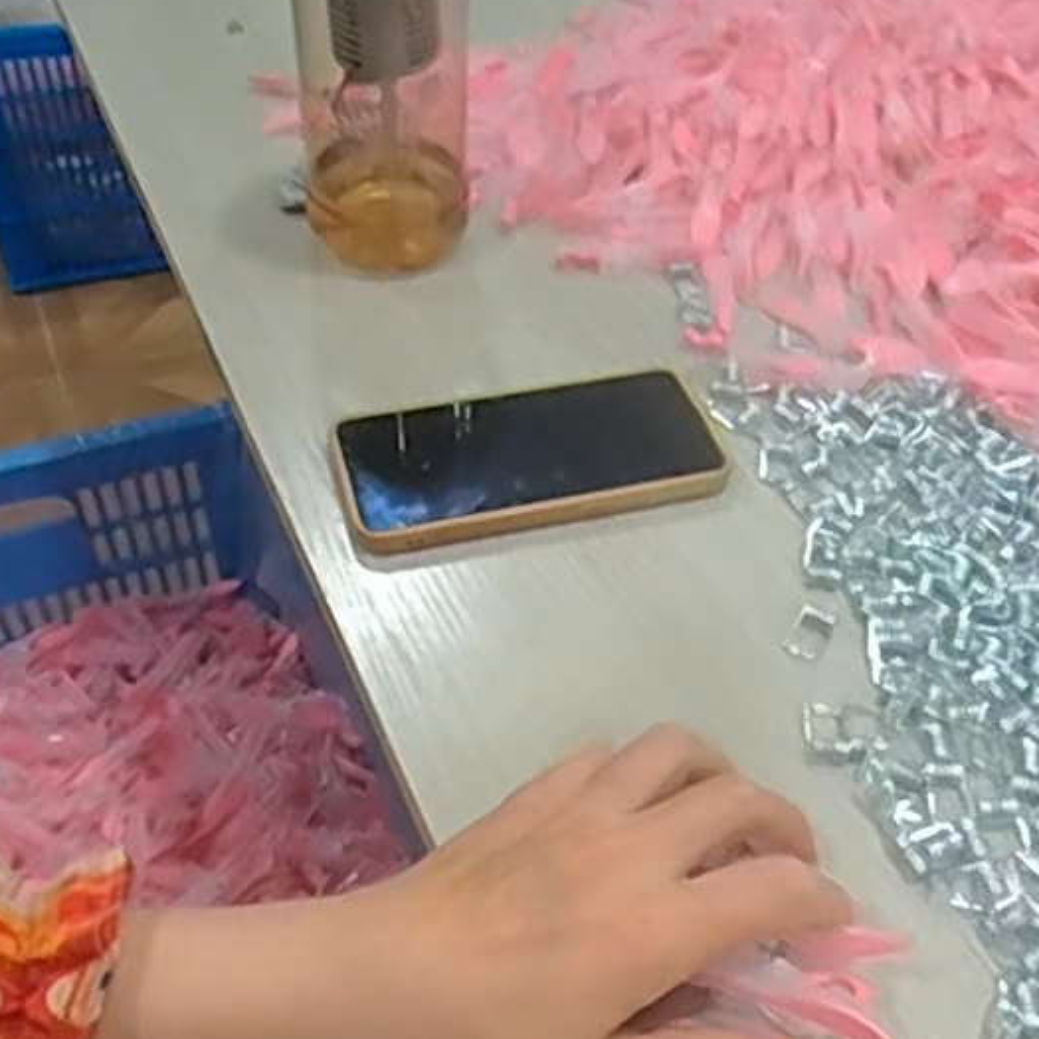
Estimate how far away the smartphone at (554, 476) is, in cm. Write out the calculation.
Edges: (338, 493), (713, 431)
Physical size parallel to the image plane ~ 16.1 cm
Apparent size = sqrt((713 - 338)**2 + (493 - 431)**2) = 380 px
Focal length ~ 1200 px
Depth = focal length * physical size / apparent size = 1200 * 16.1 / 380 = 50.8 cm
